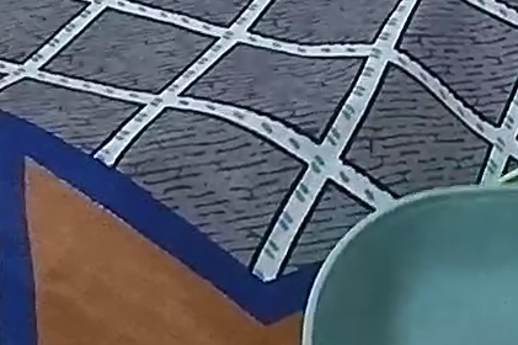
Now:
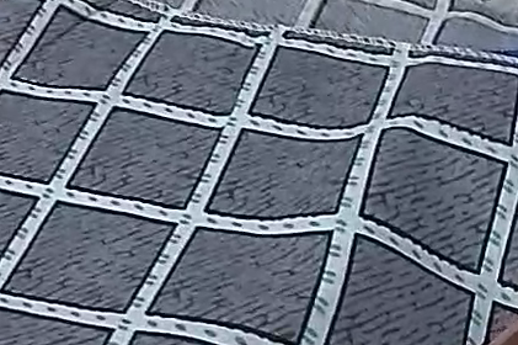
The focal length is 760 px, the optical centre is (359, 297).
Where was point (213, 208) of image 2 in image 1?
[256, 30]
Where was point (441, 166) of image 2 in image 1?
[475, 29]
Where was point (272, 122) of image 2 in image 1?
out of view
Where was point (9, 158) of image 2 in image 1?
out of view
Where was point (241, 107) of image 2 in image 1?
out of view
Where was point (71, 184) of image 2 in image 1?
out of view
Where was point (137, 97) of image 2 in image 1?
out of view
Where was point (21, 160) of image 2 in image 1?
out of view
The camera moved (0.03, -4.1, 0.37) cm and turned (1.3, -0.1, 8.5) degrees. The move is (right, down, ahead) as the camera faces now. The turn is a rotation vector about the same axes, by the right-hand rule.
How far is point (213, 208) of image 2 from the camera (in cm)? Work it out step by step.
Same point in image 1: (256, 30)
Lens distortion: too large to triangulate
Depth: about 20.0 cm
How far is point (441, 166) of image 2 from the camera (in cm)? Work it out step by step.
Same point in image 1: (475, 29)
Lens distortion: too large to triangulate
Depth: about 20.6 cm
